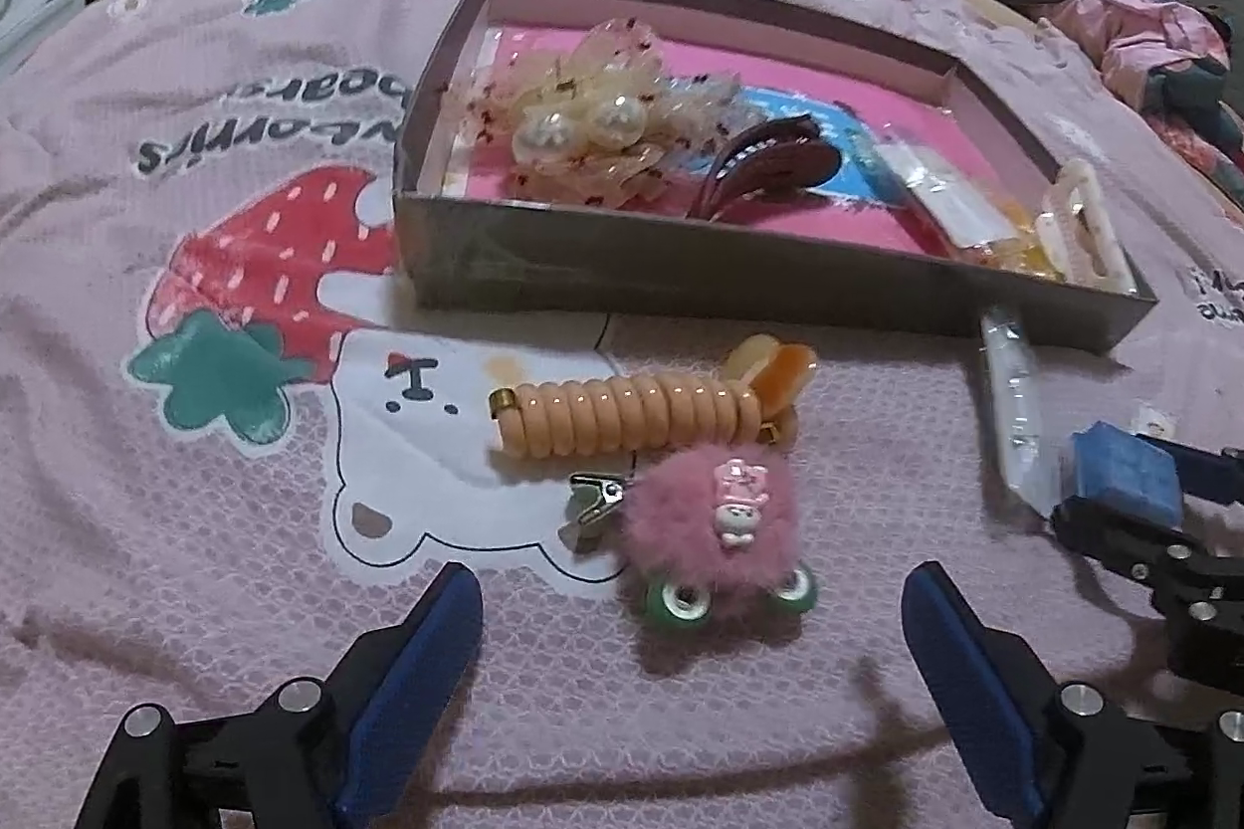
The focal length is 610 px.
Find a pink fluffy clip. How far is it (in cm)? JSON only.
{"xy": [714, 519], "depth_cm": 11.6}
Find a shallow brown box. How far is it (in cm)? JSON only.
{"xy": [470, 255], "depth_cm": 15.0}
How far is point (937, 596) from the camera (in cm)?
9.6
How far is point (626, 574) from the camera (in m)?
0.131
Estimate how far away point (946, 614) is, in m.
0.091
